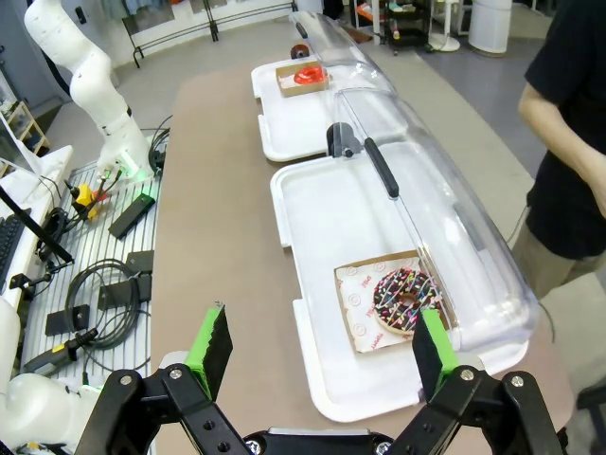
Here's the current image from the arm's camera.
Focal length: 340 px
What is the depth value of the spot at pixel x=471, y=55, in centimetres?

Its depth is about 262.3 centimetres.

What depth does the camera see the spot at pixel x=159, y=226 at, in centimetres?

Looks like 64.1 centimetres.

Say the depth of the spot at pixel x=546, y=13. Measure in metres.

The depth is 3.479 metres.

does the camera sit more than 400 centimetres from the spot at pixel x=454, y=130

no

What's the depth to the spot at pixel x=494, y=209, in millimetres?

Roughly 1615 millimetres from the viewpoint.

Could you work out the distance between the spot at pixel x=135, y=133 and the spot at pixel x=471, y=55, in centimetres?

297.2 centimetres

